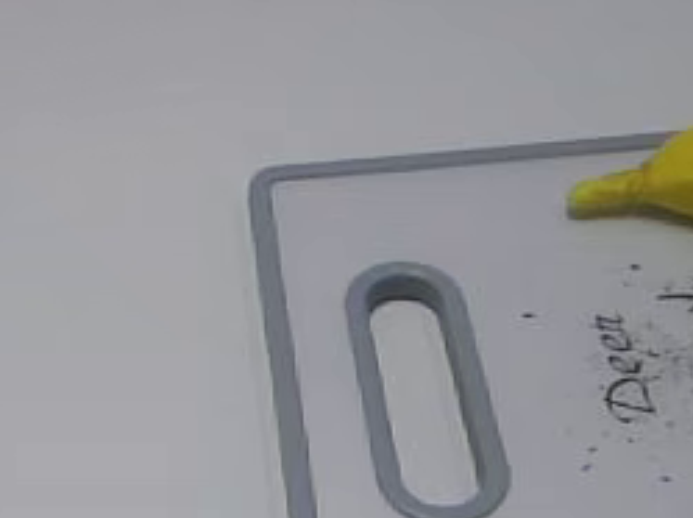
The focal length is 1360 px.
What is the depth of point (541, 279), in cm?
46.4
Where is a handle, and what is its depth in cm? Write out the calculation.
Position in the image: (399, 279)
Edge pixels: (364, 410), (482, 378)
Apparent span = √((482 - 364)² + (410 - 378)²) = 122 px
Actual span ≈ 3.9 cm
Depth = focal length × actual span / apparent span = 1360 × 3.9 / 122 = 43.5 cm
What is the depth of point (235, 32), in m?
0.575
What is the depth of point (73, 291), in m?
0.482
